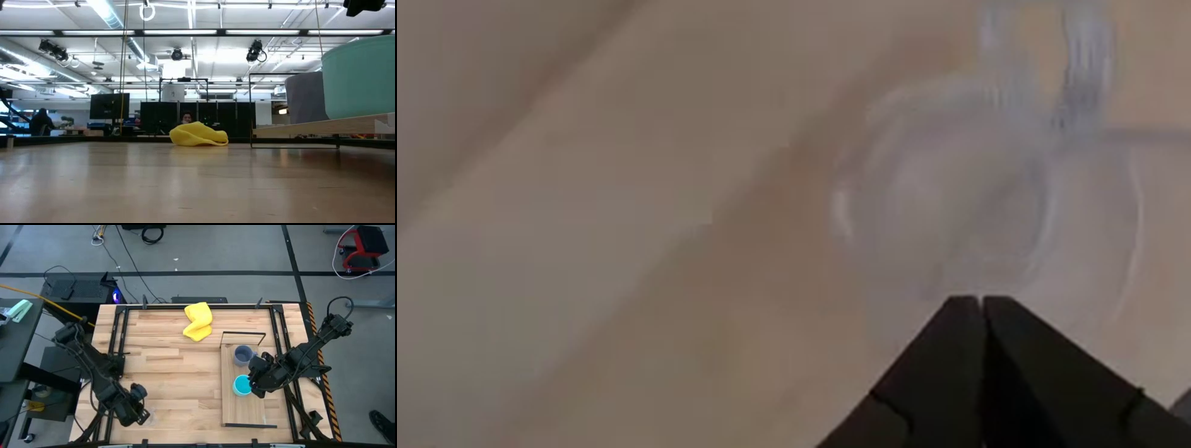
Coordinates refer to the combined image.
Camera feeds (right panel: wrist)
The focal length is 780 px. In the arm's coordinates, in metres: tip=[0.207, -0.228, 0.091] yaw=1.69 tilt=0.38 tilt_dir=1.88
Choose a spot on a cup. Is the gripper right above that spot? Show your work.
Cup: pixel (1062, 208)
Where the gripper would land: (802, 172)
Gap right in the picture: about 0.078 m
Gap up in the picture: about -0.017 m
Picture right, in the arm's axes = (cos(yaw), sin(yaw)) = (cos(1.69), sin(1.69)) = (-0.119, 0.993)
Picture up, in the arm's axes = (-sin(yaw), cos(yaw)) = (-0.993, -0.119)
Move = gap right * picture right + gap up * picture up = 0.078 * (-0.119, 0.993) + (-0.017) * (-0.993, -0.119) = (0.008, 0.079) m
Target = tip + move = (0.207, -0.228) + (0.008, 0.079) = (0.215, -0.149) m
Length of the move = sqrt(0.008^2 + 0.079^2) = 0.079 m
Lined up (within 0.02 m)? 0.079 >= 0.02, so no
